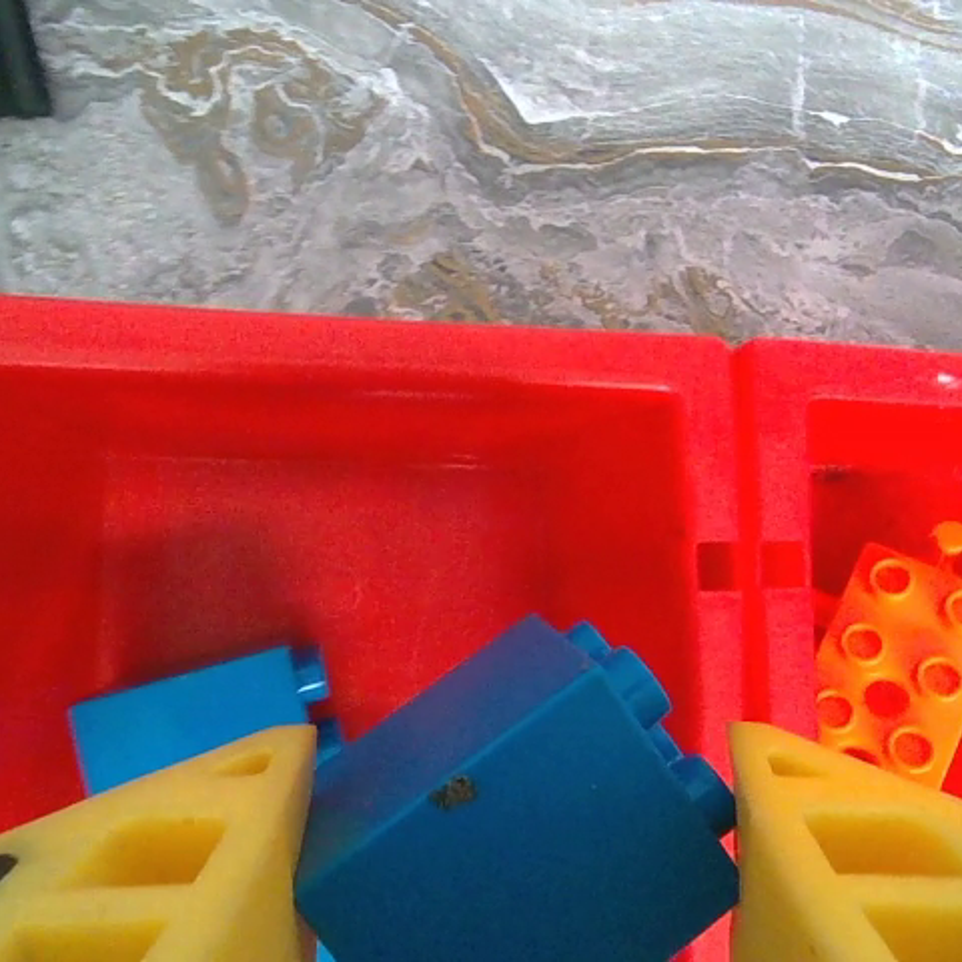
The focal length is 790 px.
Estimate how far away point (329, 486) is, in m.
0.18
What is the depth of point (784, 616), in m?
0.12
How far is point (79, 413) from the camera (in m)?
0.13
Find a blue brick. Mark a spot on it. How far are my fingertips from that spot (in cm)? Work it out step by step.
Where the fingertips would meet: at (513, 778), depth ≈ 9.3 cm
Blue brick: at (514, 832), depth ≈ 7.1 cm
Forward = object depth - fingertip depth = 7.1 - 9.3 = -2.2 cm
Right of the fingertips ≈ 0.0 cm
Down from the fingertips ≈ -0.3 cm
Straight-line distance = sqrt(forward^2 + right^2 + down^2) = sqrt((-2.2)^2 + 0.0^2 + (-0.3)^2) = 2.2 cm
